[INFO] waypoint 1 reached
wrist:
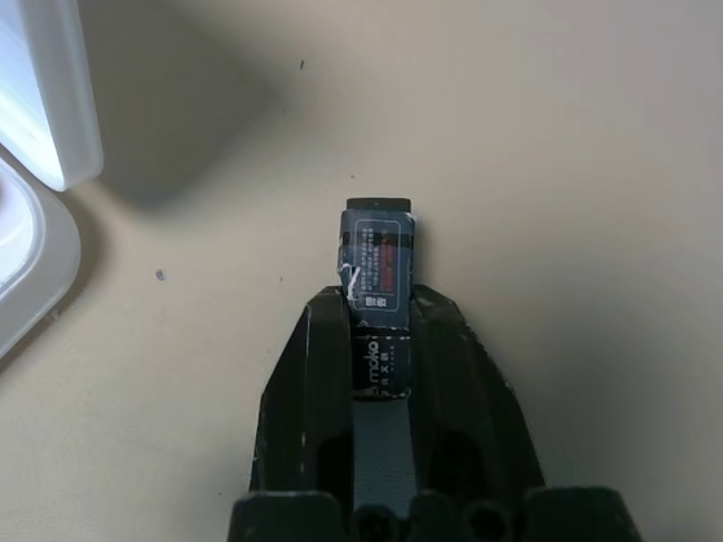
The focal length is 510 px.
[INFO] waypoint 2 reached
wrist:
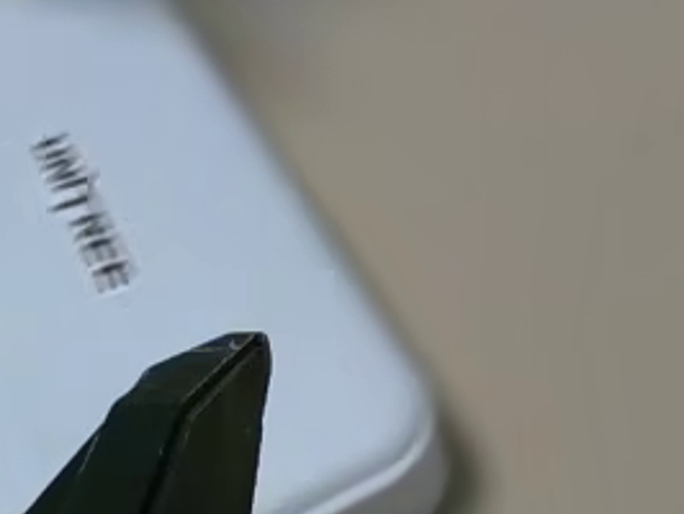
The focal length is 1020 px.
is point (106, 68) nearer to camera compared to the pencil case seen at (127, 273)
no
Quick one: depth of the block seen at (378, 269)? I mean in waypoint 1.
roughly 11.2 centimetres
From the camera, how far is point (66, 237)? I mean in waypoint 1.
roughly 11.6 centimetres
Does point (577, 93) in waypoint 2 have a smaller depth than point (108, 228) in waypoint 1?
no
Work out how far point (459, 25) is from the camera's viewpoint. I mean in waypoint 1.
roughly 14.2 centimetres
